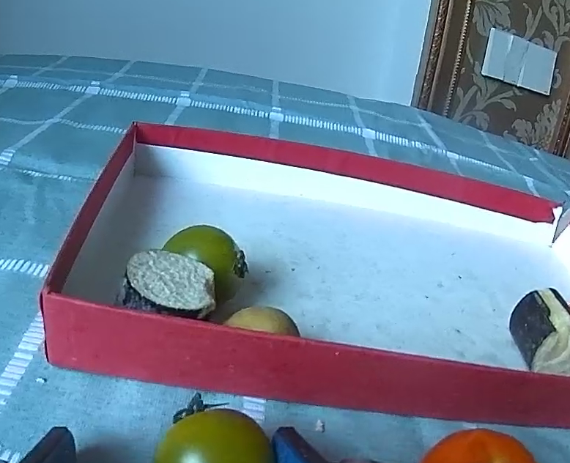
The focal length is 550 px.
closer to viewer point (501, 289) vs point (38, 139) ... point (501, 289)
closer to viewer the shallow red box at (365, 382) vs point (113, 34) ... the shallow red box at (365, 382)
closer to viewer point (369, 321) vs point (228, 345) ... point (228, 345)
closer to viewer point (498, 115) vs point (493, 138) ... point (493, 138)
